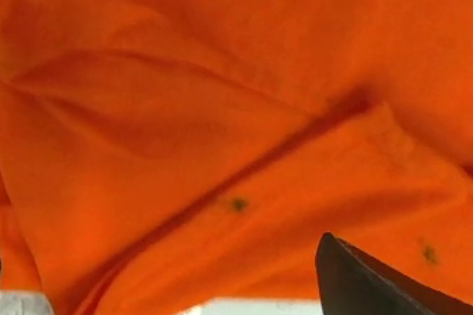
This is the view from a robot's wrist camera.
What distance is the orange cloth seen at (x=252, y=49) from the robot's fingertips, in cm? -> 9.4
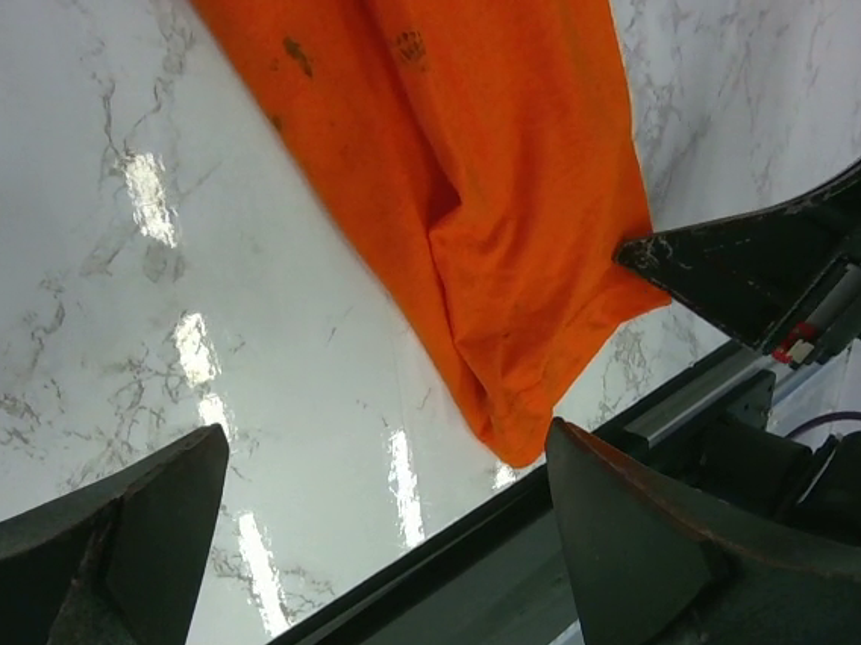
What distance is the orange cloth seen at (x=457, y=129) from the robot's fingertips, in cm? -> 12.4
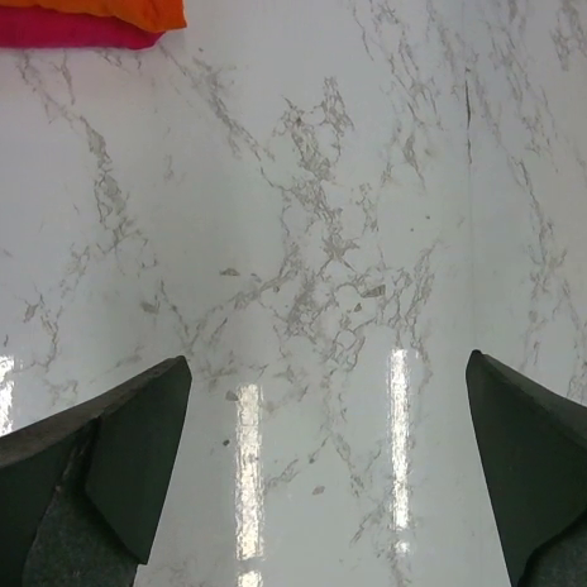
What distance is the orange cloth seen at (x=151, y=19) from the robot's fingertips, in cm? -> 28.7
